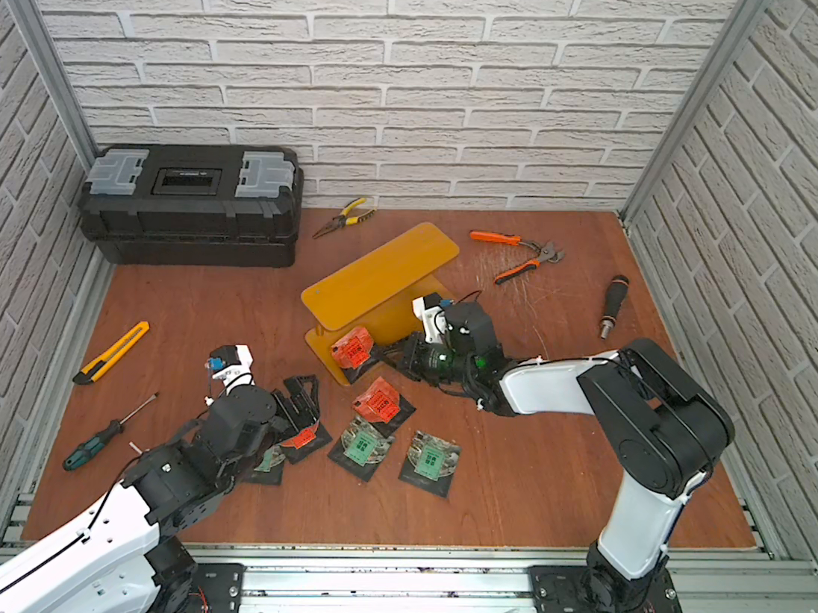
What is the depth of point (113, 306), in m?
1.066
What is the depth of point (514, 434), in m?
0.909
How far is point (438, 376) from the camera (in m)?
0.839
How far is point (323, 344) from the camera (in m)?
0.998
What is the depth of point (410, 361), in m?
0.832
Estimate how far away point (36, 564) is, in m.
0.474
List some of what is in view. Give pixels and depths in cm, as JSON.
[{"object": "black plastic toolbox", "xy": [230, 206], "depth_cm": 99.8}, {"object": "yellow utility knife", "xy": [112, 351], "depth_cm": 98.5}, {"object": "black orange screwdriver handle", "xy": [619, 286], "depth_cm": 108.0}, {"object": "yellow black pliers", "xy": [331, 226], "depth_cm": 119.8}, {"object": "orange black pliers", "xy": [547, 253], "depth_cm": 114.5}, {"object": "green handled screwdriver", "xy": [88, 450], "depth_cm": 86.2}]
